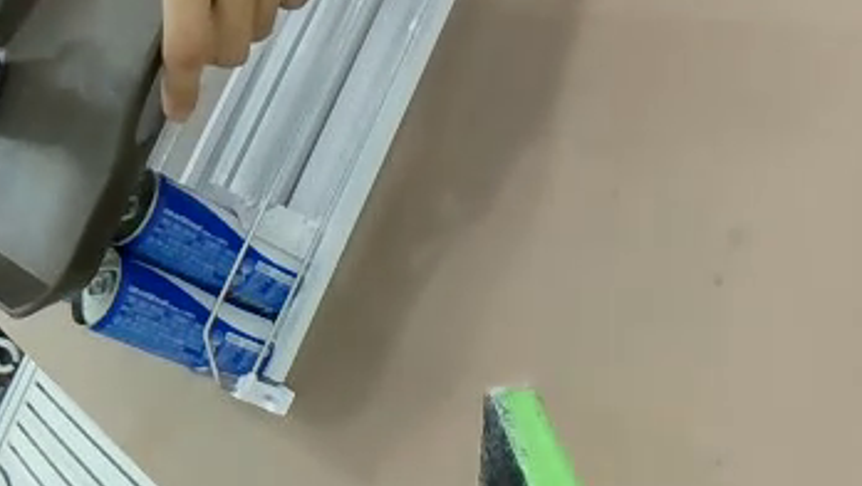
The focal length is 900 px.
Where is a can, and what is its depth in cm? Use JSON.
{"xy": [179, 231], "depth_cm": 53.6}
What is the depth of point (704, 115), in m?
0.45
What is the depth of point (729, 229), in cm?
41.4
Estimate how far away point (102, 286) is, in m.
0.53
